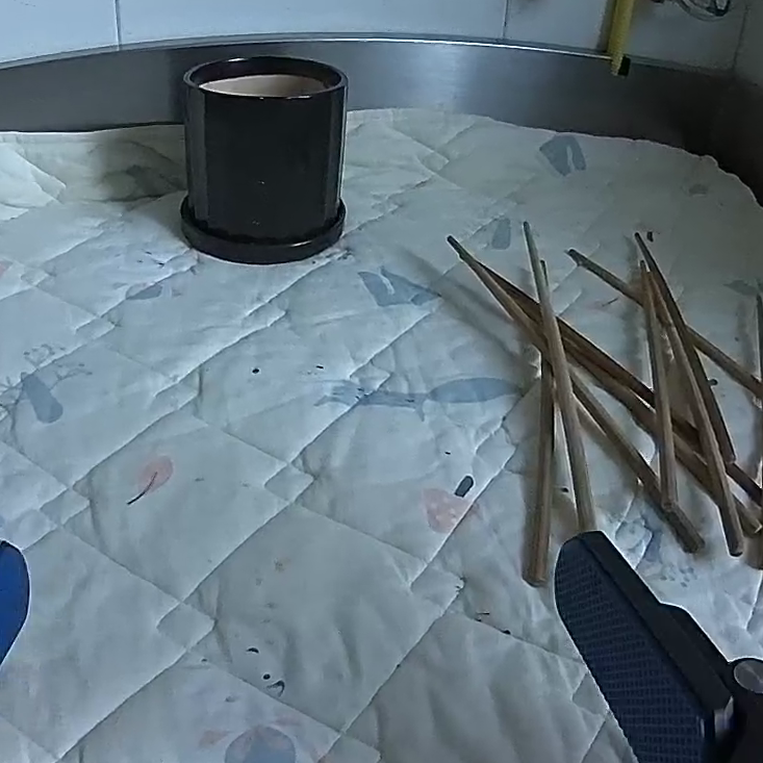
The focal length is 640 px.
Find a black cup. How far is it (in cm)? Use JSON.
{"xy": [264, 157], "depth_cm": 36.7}
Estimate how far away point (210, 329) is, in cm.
35.1
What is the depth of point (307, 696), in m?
0.196
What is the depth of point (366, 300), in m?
0.376
